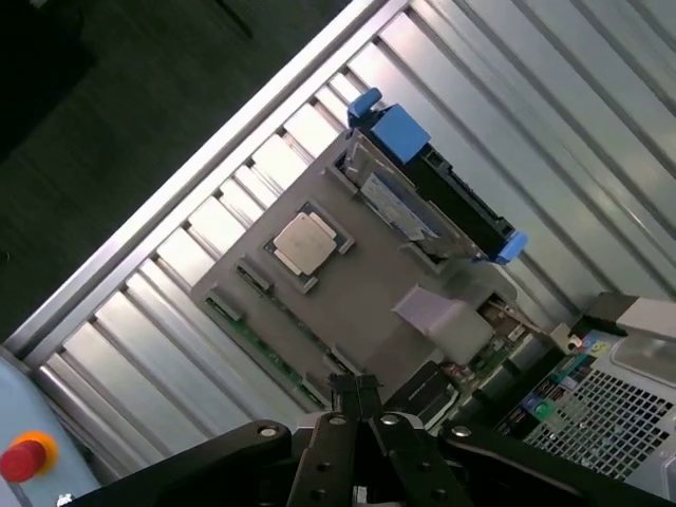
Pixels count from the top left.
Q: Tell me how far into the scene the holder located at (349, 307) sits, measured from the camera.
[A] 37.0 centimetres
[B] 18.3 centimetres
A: [A] 37.0 centimetres
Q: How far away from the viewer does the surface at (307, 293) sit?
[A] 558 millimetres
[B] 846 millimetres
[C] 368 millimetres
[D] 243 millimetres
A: [C] 368 millimetres
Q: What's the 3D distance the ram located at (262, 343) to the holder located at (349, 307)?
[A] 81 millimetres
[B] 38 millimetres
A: [A] 81 millimetres
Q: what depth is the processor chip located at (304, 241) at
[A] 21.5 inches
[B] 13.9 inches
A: [B] 13.9 inches
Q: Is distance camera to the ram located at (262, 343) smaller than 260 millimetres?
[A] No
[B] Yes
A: [A] No
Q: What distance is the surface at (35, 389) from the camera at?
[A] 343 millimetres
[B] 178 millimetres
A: [A] 343 millimetres
